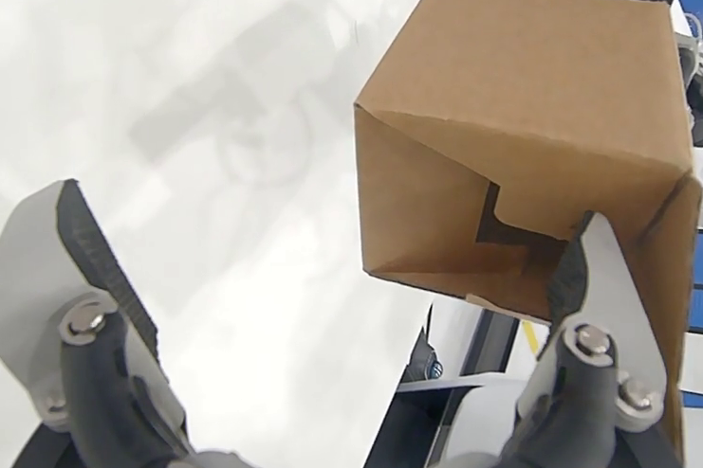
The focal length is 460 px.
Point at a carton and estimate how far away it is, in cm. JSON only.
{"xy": [530, 121], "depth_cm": 11.2}
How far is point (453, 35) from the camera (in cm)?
13.8
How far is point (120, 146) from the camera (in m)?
0.21
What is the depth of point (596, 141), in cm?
10.7
